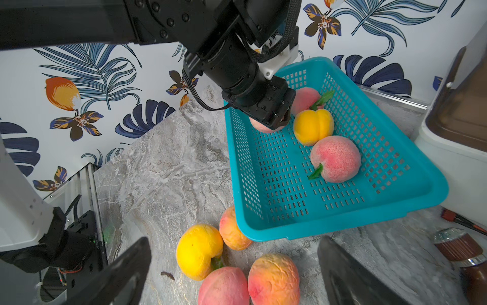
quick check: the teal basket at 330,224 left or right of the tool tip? right
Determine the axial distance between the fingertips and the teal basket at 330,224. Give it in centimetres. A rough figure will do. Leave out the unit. 9
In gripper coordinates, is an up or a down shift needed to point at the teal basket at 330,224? down
